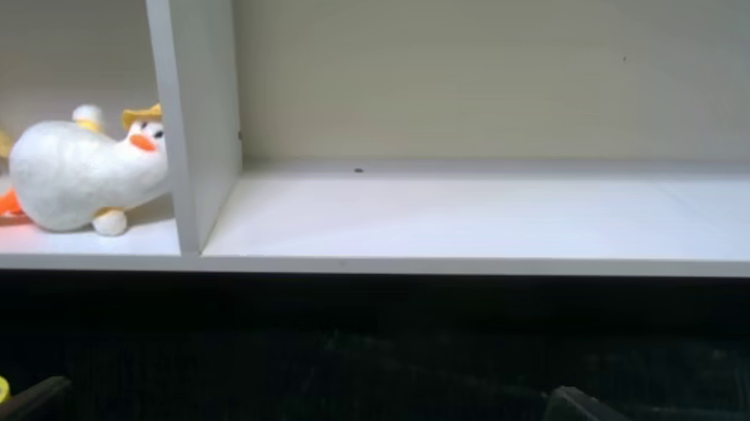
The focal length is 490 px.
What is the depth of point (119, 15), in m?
0.404
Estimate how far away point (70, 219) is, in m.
0.342
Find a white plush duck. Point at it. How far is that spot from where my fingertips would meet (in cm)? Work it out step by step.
Where the fingertips would meet: at (313, 391), depth ≈ 9.9 cm
White plush duck: at (84, 176), depth ≈ 32.8 cm
Ahead = object depth − fingertip depth = 32.8 − 9.9 = 22.9 cm
Right of the fingertips ≈ -15.4 cm
Down from the fingertips ≈ -7.4 cm
Total distance = √(ahead² + right² + down²) = √(22.9² + (-15.4)² + (-7.4)²) = 28.6 cm
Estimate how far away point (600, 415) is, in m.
0.084
